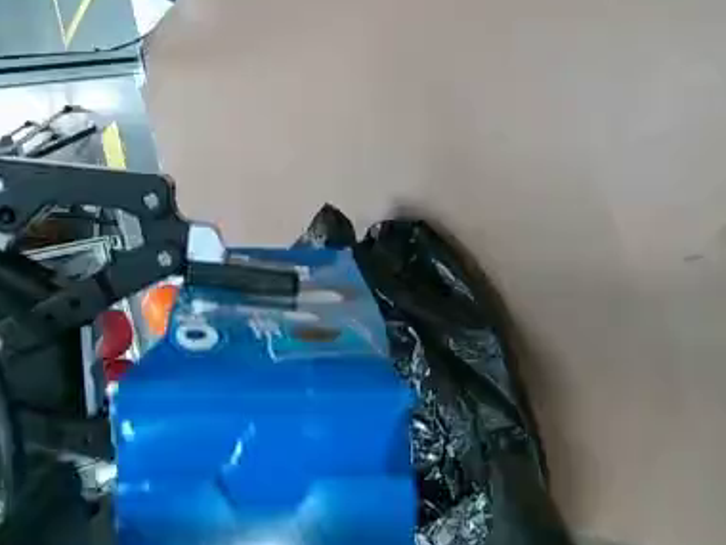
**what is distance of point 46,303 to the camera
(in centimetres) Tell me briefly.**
The depth of point 46,303 is 23.0 centimetres.

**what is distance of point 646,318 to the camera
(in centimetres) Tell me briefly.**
The depth of point 646,318 is 55.9 centimetres.

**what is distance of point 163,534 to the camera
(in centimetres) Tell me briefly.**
The depth of point 163,534 is 13.3 centimetres.

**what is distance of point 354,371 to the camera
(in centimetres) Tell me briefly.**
The depth of point 354,371 is 14.3 centimetres.

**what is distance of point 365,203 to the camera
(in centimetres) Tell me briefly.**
The depth of point 365,203 is 81.8 centimetres.

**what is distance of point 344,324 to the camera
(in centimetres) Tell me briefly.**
The depth of point 344,324 is 17.4 centimetres.

